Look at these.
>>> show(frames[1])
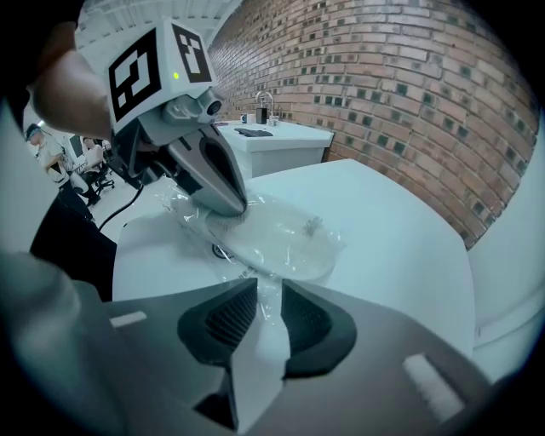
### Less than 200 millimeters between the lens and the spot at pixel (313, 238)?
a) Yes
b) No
a

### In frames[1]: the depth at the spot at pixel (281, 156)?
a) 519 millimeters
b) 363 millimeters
a

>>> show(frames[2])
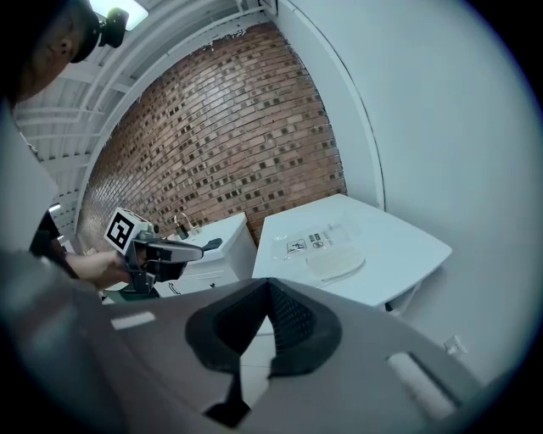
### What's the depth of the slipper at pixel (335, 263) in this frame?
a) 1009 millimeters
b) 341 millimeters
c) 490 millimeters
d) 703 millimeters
b

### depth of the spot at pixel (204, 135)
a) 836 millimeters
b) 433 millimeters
a

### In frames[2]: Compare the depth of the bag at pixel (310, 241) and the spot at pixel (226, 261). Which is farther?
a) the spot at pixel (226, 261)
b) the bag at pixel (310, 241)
a

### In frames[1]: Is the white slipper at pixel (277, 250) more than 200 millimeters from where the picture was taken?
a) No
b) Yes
a

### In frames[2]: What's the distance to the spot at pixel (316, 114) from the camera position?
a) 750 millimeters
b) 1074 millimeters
a

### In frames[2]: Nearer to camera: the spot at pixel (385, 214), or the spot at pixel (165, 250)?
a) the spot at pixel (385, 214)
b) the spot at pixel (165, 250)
b

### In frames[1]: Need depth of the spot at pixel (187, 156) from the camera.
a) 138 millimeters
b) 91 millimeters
b

